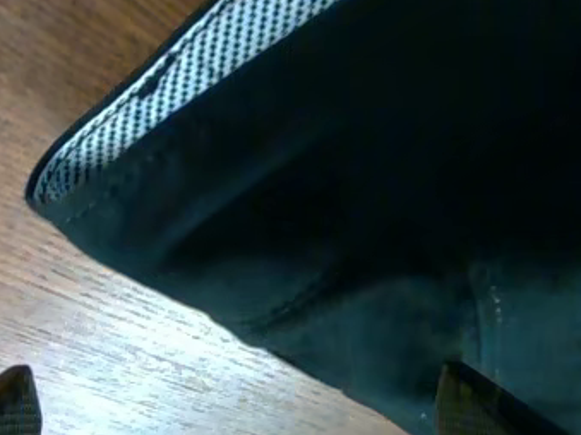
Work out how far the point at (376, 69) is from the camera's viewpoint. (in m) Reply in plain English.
From where the picture was taken, the point at (376, 69) is about 0.109 m away.

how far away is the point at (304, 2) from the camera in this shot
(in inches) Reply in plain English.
The point at (304, 2) sits 3.9 in from the camera.

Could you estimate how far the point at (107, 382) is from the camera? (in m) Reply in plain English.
The depth of the point at (107, 382) is 0.159 m.

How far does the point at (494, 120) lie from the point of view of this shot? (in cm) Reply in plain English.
In camera coordinates, the point at (494, 120) has a depth of 12.2 cm.

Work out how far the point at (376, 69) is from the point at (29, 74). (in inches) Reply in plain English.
The point at (376, 69) and the point at (29, 74) sit about 2.6 in from each other.

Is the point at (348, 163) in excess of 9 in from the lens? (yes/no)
No

